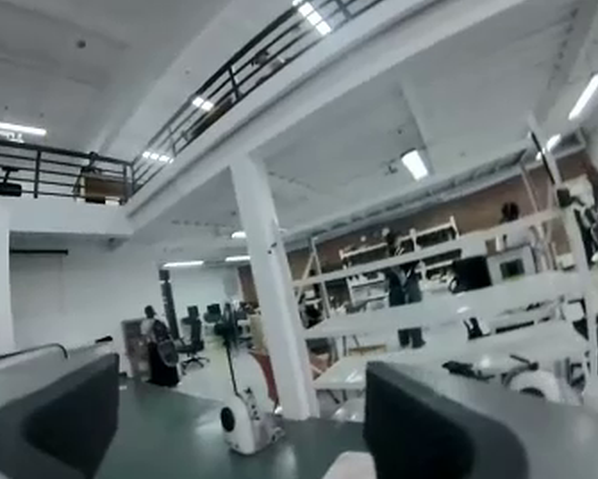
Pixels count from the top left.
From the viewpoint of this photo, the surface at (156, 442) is 6.2 feet away.
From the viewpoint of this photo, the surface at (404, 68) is 5.7 feet away.
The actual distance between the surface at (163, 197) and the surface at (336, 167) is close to 7.9 feet.
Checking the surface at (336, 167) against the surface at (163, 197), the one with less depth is the surface at (163, 197).
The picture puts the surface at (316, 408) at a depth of 7.3 feet.
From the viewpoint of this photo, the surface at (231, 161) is 8.1 feet away.
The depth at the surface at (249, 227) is 7.8 feet.
